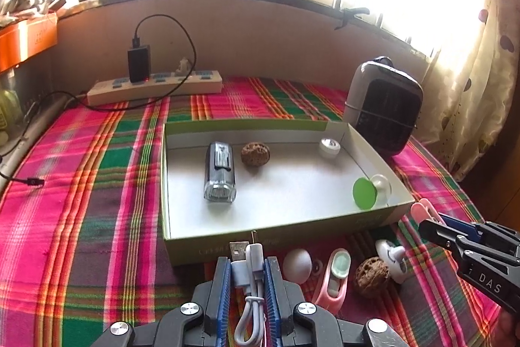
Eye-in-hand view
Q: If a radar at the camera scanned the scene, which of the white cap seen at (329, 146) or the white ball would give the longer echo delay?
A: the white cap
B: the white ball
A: A: the white cap
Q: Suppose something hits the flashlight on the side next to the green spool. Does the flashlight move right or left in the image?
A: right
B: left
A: B: left
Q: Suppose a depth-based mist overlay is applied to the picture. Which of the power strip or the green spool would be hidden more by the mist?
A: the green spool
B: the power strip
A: B: the power strip
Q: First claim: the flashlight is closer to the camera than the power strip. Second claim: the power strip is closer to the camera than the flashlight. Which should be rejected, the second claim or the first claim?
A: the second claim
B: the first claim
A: A: the second claim
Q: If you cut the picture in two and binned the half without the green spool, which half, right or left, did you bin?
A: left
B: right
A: A: left
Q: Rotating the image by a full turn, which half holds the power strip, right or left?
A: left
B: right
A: A: left
